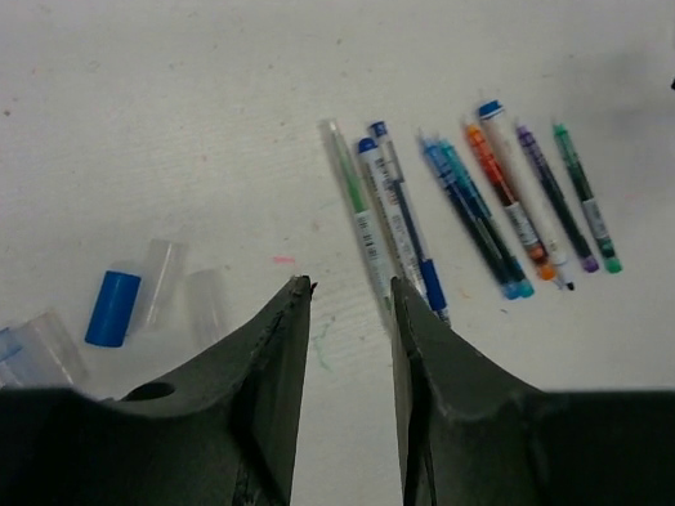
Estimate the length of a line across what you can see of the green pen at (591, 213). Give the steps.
Actual size ~ 11.7 cm
Edges: (556, 122), (615, 272)
Size in the image = sqrt((615 - 556)**2 + (272 - 122)**2) = 161 px
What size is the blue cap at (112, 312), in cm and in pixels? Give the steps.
Actual size ~ 3.1 cm
Edges: (102, 346), (124, 273)
Size in the image = sqrt((124 - 102)**2 + (346 - 273)**2) = 76 px
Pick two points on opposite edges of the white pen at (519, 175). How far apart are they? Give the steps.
Actual size ~ 13.6 cm
Edges: (486, 103), (571, 288)
Size in the image = sqrt((571 - 486)**2 + (288 - 103)**2) = 204 px
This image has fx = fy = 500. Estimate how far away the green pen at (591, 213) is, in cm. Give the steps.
Depth = focal length * actual size / size in the image = 500 * 11.7 / 161 = 36.3 cm
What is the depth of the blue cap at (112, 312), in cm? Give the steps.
Depth = focal length * actual size / size in the image = 500 * 3.1 / 76 = 20.4 cm
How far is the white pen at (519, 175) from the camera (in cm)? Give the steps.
Depth = focal length * actual size / size in the image = 500 * 13.6 / 204 = 33.3 cm
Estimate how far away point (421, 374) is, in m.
0.079
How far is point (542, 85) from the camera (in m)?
0.353
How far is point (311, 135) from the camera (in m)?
0.270
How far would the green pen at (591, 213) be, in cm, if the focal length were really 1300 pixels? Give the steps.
Depth = focal length * actual size / size in the image = 1300 * 11.7 / 161 = 94.5 cm
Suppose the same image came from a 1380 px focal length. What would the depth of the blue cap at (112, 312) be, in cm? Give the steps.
Depth = focal length * actual size / size in the image = 1380 * 3.1 / 76 = 56.3 cm
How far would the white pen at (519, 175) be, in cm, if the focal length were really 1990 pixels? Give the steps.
Depth = focal length * actual size / size in the image = 1990 * 13.6 / 204 = 132.7 cm
